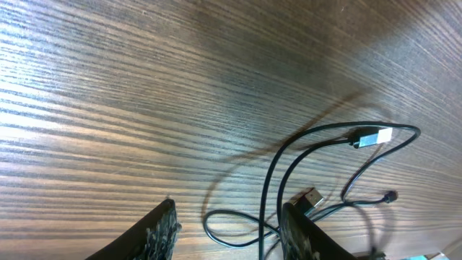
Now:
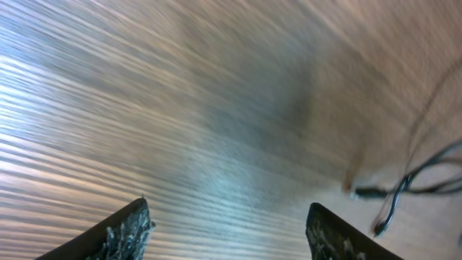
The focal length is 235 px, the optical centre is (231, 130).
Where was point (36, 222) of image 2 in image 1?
[69, 179]
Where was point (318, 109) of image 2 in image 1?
[361, 24]
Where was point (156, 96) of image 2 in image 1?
[172, 21]
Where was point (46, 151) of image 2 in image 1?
[61, 100]
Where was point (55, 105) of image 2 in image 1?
[58, 43]
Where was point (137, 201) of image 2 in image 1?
on the gripper
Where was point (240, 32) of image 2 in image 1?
out of view
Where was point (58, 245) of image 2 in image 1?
[95, 199]
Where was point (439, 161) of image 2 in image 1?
out of view
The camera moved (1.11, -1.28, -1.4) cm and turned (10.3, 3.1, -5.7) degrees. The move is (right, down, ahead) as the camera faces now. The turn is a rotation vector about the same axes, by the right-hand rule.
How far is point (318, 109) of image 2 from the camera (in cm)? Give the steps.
Match in image 1: (361, 24)
Lens distortion: small
Corrected for the turn = (361, 24) rotated by (-10.3, -3.1, 5.7) degrees = (345, 85)
Parallax in x = 345 - 318 = 27 px
Pixels from centre = 345 - 231 = 114 px
Depth = (focal length * move right - pixels from centre * move ahead) / parallax = (235 * 1.11 - 114 * (-1.4)) / 27 = (260.85 - (-159.6)) / 27 = 420.45 / 27 = 15.6 cm
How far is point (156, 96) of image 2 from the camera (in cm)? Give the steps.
Match in image 1: (172, 21)
Lens distortion: small
Corrected for the turn = (172, 21) rotated by (-10.3, -3.1, 5.7) degrees = (171, 62)
Parallax in y = 62 - 96 = -34 px
Pixels from centre = 62 - 130 = -68 px
Depth = (focal length * move down - pixels from centre * move ahead) / parallax = (235 * (-1.28) - (-68) * (-1.4)) / (-34) = (-300.8 - 95.2) / (-34) = -396 / (-34) = 11.6 cm
